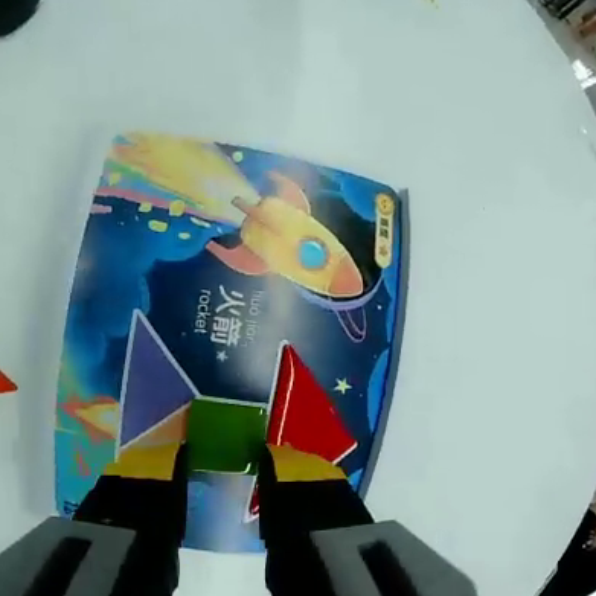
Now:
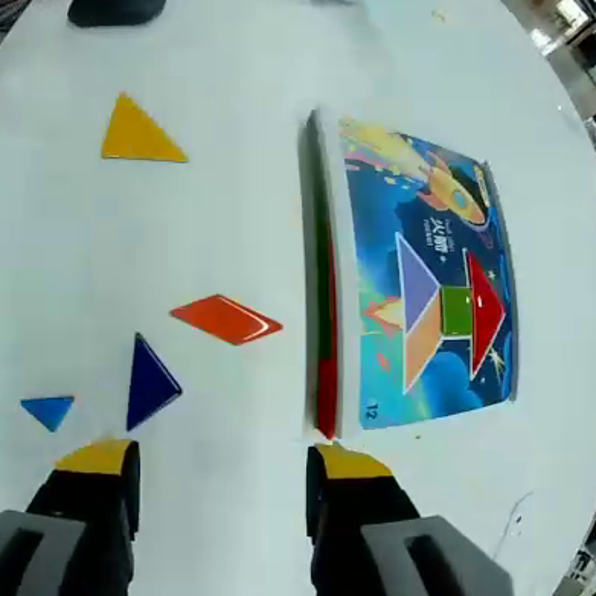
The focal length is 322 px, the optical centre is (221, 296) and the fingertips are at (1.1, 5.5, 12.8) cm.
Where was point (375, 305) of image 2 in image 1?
[78, 402]
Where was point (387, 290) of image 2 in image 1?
[101, 387]
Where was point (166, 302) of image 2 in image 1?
out of view
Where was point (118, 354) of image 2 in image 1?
out of view
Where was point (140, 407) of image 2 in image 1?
out of view
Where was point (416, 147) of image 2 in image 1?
[247, 165]
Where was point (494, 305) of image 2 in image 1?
[332, 434]
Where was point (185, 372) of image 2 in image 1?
out of view
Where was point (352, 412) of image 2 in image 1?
[49, 502]
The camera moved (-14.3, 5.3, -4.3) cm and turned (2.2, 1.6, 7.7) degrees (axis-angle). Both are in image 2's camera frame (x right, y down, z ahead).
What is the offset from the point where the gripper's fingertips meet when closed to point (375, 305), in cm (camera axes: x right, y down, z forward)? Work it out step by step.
Same point in image 1: (78, 402)
Lens distortion: too large to triangulate
Estimated depth ≈ 16.3 cm
Right of the camera ≈ 8.5 cm
Down from the camera ≈ 0.5 cm
From the fingertips = (right, down, depth) - fingertips = (8.5, 0.5, 16.3) - (1.1, 5.5, 12.8) = (7.4, -5.0, 3.5) cm
Would the fingertips close on that exact spot? no
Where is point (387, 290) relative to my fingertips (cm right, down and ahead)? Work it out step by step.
Same point in image 1: (101, 387)
Lens distortion: too large to triangulate
Estimated depth ≈ 16.5 cm
Right of the camera ≈ 9.4 cm
Down from the camera ≈ -0.3 cm
From the fingertips = (right, down, depth) - fingertips = (9.4, -0.3, 16.5) - (1.1, 5.5, 12.8) = (8.3, -5.8, 3.7) cm
Would the fingertips close on that exact spot? no
